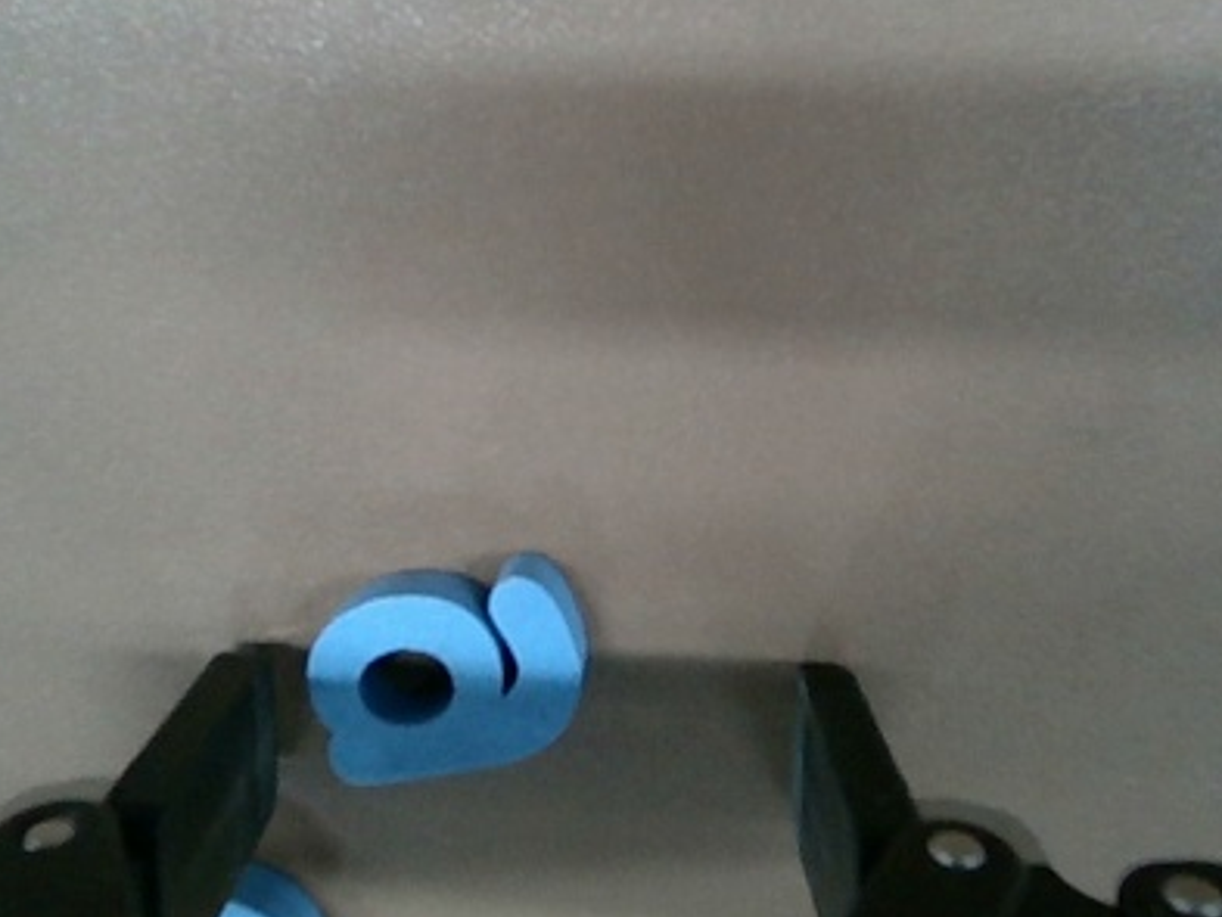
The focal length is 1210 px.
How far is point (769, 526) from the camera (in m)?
0.146
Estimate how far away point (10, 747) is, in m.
0.156
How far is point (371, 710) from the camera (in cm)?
14.5
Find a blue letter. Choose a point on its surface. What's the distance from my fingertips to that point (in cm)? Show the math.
Where the fingertips would meet: pixel (531, 745), depth ≈ 16.4 cm
Blue letter: pixel (452, 663), depth ≈ 14.4 cm
Forward = object depth − fingertip depth = 14.4 − 16.4 = -2.0 cm
Right of the fingertips ≈ -0.8 cm
Down from the fingertips ≈ -1.8 cm
Distance = √(forward² + right² + down²) = √((-2.0)² + (-0.8)² + (-1.8)²) = 2.8 cm
